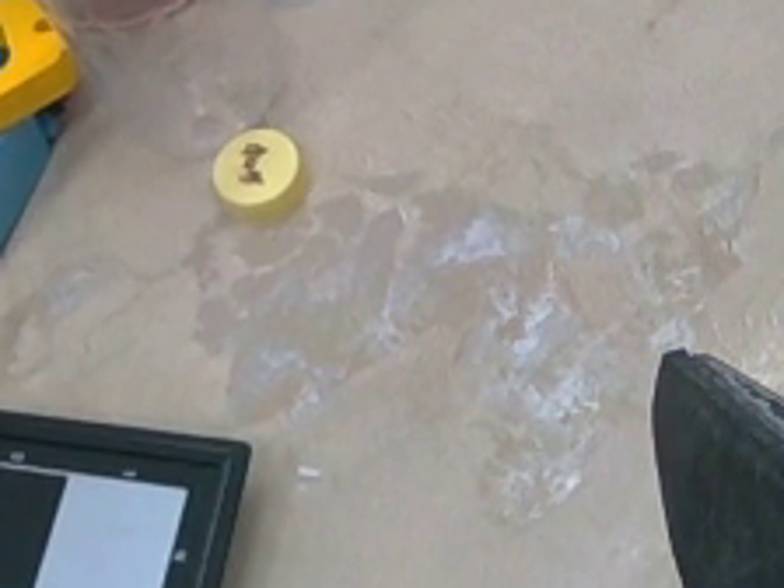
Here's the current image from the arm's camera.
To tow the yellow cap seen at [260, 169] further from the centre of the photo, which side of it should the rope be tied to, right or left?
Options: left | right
left
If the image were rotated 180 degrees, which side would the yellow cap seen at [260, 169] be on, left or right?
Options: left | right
right
